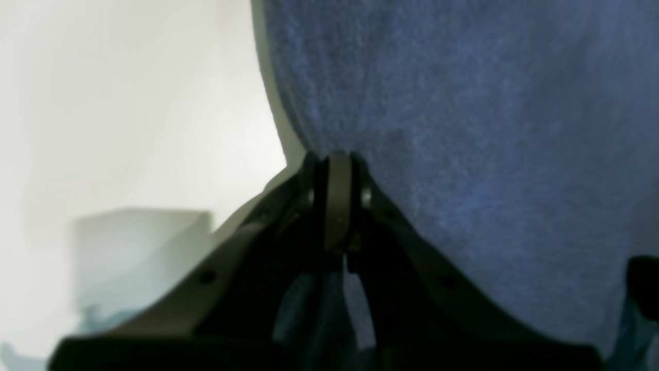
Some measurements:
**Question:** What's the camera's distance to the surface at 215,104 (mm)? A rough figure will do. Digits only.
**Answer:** 121

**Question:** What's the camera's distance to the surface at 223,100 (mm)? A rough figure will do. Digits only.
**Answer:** 122

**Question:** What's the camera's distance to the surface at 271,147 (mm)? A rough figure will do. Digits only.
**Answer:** 129

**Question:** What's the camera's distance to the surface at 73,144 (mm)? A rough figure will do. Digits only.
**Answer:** 103

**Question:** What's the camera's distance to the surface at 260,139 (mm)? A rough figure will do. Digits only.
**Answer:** 127

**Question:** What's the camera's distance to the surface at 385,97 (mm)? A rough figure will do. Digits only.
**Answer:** 133

